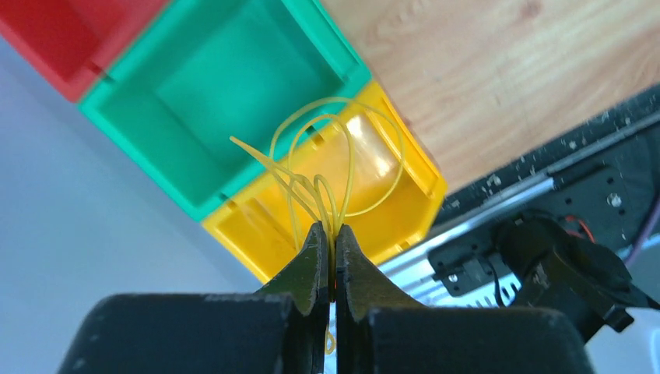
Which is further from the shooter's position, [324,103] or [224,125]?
[224,125]

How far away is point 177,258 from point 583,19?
0.44m

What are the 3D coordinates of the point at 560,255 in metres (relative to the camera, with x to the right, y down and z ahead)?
(0.164, 0.048, 0.243)

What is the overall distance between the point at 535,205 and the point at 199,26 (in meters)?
0.35

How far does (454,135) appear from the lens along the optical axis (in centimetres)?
31.9

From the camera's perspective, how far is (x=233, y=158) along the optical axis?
33.3 centimetres

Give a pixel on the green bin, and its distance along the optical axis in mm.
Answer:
(233, 86), 306 mm

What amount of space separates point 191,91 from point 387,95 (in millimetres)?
180

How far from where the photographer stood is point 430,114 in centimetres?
31.2

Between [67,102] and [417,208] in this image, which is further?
[67,102]

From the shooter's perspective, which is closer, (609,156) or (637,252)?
(609,156)

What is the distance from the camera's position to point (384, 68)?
29.6 centimetres

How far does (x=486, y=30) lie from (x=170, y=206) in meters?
0.35

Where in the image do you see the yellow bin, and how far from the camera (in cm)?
(257, 226), 33.0 cm

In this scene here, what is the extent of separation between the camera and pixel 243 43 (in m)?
0.29

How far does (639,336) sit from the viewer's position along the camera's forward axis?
19.3cm

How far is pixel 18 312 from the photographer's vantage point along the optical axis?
34.5 cm

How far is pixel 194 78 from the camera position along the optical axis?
304 millimetres

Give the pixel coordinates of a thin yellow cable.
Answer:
(342, 167)

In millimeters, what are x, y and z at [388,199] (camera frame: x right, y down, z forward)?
(52, 9, 336)
